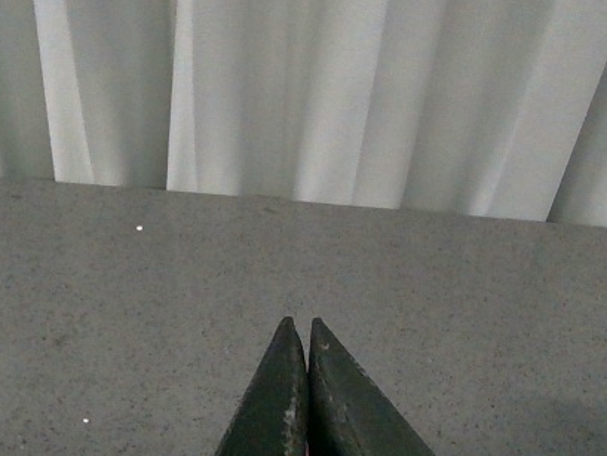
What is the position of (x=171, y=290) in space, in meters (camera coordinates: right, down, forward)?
(-0.121, 0.057, 0.531)

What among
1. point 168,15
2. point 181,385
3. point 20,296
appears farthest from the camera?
point 168,15

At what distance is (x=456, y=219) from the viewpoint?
27.10 inches

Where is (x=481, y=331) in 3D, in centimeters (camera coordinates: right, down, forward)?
(15.0, 8.8, 52.6)

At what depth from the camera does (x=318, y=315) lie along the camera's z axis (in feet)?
1.710

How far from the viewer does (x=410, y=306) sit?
545 millimetres

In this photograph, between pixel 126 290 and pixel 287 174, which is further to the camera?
pixel 287 174

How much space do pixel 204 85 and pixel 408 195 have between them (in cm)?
26.8

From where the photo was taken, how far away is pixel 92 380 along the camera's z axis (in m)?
0.432

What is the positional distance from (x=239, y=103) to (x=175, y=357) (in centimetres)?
28.1

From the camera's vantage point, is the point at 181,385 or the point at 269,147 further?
the point at 269,147

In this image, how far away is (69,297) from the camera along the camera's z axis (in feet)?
1.662

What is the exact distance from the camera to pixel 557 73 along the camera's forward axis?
582mm

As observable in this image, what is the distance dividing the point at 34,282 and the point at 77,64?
22.2cm

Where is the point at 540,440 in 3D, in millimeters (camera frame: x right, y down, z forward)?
(164, 148, 434)

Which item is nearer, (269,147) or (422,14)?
(422,14)

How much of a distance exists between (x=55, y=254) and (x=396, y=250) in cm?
34.3

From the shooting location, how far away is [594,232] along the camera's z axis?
27.11 inches

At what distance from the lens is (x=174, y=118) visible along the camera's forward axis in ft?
2.040

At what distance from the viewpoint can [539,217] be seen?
696 mm

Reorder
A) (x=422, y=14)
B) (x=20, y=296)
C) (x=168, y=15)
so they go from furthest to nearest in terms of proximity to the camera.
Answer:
(x=168, y=15) → (x=422, y=14) → (x=20, y=296)

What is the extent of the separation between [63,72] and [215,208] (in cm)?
21.7

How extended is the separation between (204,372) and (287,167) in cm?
30.0
